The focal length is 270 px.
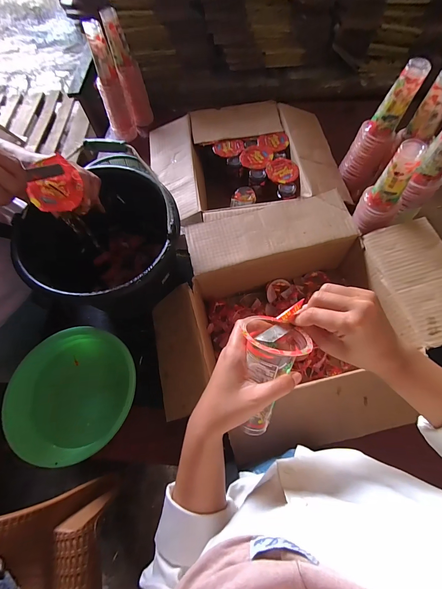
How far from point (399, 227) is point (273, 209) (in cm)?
23.9

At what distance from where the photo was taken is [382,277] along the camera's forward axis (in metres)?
0.491

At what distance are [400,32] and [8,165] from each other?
1120 millimetres

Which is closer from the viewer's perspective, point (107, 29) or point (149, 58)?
point (107, 29)

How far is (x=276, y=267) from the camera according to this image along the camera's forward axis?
0.628 metres

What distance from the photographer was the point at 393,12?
30.65 inches

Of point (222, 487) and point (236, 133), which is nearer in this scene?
point (222, 487)

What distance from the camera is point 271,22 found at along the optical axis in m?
0.780

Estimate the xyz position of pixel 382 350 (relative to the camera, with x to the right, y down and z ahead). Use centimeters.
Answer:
(15.4, 5.4, 25.8)

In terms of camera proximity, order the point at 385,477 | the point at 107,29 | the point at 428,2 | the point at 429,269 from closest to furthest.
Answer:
the point at 385,477 < the point at 429,269 < the point at 107,29 < the point at 428,2

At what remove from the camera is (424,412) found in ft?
0.873

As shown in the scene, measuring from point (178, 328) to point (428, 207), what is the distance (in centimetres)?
70.4

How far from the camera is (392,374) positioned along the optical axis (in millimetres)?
264

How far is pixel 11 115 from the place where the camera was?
1.925 m

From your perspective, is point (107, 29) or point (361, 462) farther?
point (107, 29)

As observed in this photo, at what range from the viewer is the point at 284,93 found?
2.859ft

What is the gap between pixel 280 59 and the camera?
0.847 meters

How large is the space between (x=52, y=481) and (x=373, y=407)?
1224 millimetres

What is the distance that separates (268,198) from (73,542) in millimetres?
1046

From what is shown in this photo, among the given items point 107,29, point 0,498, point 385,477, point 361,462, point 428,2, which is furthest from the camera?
point 0,498

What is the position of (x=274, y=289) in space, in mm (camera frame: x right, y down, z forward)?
(118, -12, 597)

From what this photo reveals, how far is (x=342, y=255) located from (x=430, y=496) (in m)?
0.456

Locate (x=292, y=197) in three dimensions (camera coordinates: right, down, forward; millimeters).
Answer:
(159, -215, 599)
